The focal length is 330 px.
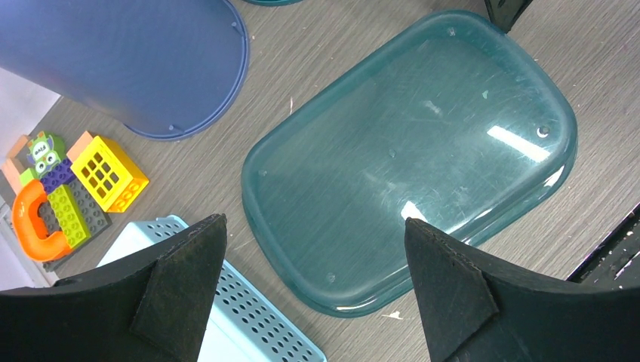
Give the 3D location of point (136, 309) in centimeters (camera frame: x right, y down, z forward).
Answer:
(-4.3, 3.0, 7.7)

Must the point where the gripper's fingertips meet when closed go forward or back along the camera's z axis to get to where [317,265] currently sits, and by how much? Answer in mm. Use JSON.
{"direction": "forward", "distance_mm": 253}

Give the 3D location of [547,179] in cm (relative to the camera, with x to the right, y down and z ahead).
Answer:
(25.1, -0.4, 35.6)

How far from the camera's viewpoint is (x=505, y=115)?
14.75 inches

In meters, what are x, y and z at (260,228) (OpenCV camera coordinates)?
(-0.078, 0.059, 0.425)

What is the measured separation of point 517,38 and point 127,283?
0.459m

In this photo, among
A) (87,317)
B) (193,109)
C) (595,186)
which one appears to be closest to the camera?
(87,317)

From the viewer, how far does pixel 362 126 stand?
412 millimetres

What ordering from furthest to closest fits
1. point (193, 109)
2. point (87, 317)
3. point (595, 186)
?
point (193, 109) → point (595, 186) → point (87, 317)

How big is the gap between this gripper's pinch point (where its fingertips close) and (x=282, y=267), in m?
0.281

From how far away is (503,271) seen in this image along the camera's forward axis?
83mm

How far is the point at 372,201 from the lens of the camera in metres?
0.397

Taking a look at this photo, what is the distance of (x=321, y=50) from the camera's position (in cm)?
43.9

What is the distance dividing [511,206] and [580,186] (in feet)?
0.236

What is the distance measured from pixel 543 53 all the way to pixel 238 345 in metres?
0.467

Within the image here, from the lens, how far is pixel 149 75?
0.350 m

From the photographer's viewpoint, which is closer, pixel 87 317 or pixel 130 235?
pixel 87 317

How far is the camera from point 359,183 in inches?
15.89

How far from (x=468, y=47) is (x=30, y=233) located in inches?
26.01

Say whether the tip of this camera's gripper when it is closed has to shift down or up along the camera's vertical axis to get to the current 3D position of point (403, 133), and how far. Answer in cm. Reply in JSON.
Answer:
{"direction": "up", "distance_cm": 7.8}

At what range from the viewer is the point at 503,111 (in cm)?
37.6

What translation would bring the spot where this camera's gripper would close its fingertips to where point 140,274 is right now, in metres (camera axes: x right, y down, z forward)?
(-0.042, 0.005, -0.069)

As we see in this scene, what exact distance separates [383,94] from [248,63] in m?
0.196

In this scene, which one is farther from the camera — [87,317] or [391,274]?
[391,274]

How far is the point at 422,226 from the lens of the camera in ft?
0.415

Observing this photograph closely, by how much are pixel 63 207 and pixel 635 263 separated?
0.717 metres

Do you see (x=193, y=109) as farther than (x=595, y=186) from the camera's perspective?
Yes
